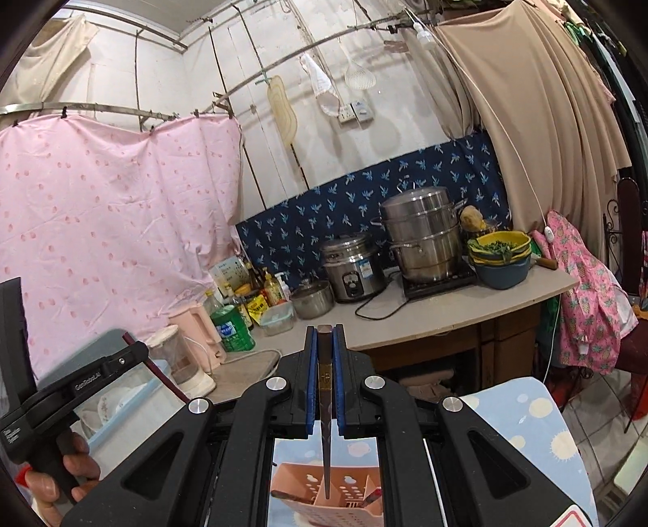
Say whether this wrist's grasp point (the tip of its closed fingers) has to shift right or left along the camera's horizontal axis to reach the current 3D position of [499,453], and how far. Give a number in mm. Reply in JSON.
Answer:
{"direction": "right", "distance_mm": 45}

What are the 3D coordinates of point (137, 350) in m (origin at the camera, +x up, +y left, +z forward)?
(-0.070, 0.170, 0.171)

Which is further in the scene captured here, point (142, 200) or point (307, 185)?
point (307, 185)

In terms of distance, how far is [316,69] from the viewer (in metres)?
0.879

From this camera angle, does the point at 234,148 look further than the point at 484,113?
Yes

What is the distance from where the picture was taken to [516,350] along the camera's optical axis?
731 mm

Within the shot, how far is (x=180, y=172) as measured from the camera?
1.003 m

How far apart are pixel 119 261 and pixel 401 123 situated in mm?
1403

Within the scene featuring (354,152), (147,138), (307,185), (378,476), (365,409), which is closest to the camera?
(365,409)

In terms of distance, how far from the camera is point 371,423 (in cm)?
6.4

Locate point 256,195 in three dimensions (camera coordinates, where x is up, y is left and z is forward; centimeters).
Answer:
(45.1, 40.4, 138.8)

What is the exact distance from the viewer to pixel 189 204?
1.054 meters

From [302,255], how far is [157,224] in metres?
0.768

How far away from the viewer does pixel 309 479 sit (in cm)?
27.8

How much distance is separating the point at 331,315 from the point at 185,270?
2.177 feet

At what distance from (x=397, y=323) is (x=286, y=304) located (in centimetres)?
53.6

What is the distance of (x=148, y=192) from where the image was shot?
0.832 meters

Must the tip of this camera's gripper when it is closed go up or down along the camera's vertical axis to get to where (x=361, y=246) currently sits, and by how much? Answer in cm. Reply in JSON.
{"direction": "up", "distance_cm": 14.3}

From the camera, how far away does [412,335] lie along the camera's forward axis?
68.3 cm

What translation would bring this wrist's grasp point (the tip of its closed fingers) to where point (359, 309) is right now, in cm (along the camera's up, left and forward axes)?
(-10.8, -13.2, 83.4)

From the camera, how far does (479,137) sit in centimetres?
89.3

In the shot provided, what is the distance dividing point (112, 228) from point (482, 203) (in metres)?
1.500

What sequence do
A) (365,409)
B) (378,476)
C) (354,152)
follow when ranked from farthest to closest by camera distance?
(354,152) → (378,476) → (365,409)

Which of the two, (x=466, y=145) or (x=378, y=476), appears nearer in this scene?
(x=378, y=476)

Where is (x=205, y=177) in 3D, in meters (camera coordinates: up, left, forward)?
(0.478, 0.608, 1.100)

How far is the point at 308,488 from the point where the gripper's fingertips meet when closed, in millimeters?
336

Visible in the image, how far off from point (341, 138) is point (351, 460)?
1339mm
